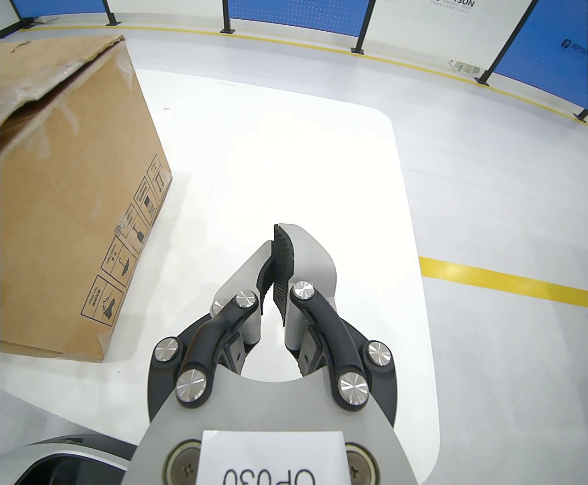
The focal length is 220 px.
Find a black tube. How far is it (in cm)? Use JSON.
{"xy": [483, 80], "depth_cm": 213.2}
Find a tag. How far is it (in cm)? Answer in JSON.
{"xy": [231, 457], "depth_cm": 4.7}
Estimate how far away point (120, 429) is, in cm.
17.1
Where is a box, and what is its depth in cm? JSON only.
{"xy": [86, 176], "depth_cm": 15.9}
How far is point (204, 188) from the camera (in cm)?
30.7
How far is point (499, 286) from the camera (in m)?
0.945
